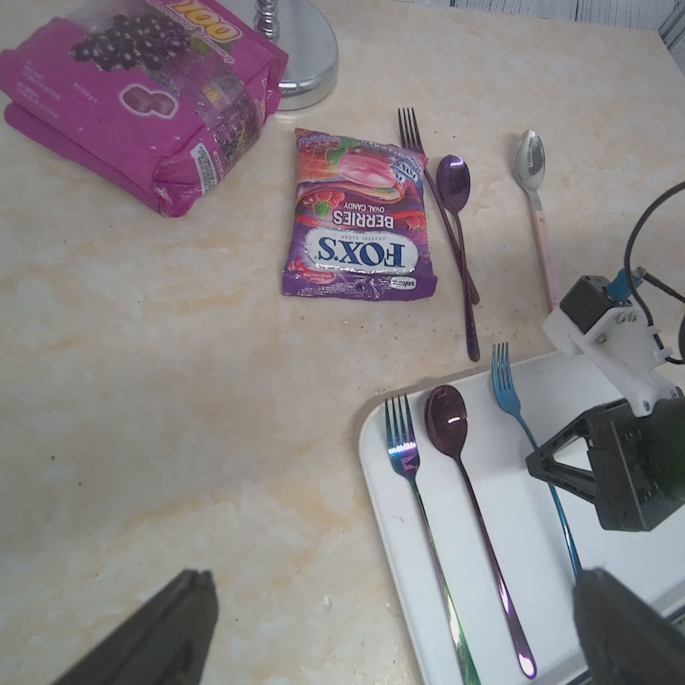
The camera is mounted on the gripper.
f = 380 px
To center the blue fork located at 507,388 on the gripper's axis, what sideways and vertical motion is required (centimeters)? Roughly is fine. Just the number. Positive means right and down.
[11, 9]
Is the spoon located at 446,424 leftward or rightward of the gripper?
right
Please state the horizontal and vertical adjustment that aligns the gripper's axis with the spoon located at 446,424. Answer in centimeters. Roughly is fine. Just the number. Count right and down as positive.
[5, 9]
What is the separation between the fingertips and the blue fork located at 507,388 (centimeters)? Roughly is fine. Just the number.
27
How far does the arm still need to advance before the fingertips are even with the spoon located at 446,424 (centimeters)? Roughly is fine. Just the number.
18
